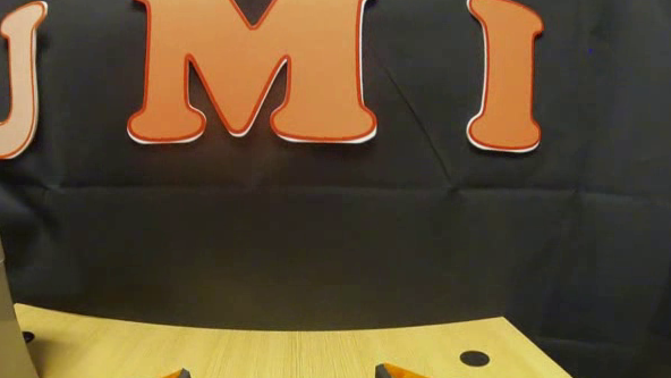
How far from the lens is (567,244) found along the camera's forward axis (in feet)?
2.643

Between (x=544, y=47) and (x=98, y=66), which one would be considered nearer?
(x=98, y=66)

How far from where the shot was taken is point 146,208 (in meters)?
0.582

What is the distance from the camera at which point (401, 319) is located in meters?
0.752

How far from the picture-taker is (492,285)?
0.783 metres

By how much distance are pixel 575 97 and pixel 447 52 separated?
0.381 meters

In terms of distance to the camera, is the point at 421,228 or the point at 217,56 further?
the point at 421,228

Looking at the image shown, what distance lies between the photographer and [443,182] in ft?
2.276

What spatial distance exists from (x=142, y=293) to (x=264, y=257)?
0.859ft

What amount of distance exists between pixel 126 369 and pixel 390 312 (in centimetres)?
53.9

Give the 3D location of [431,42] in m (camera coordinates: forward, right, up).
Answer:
(0.629, 0.190, 0.311)

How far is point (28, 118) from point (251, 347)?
66.0 centimetres

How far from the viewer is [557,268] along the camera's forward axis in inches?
32.15

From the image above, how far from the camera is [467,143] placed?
68.6 centimetres

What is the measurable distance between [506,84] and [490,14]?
6.76 inches

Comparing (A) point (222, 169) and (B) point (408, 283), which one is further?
(B) point (408, 283)

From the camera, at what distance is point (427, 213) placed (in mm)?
703

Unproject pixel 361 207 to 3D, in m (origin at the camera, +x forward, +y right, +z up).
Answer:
(0.669, 0.047, -0.037)

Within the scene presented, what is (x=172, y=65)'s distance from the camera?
20.87 inches

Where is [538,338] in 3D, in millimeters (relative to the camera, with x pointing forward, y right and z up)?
(870, 619, -469)

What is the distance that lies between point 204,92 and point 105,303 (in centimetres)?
51.6
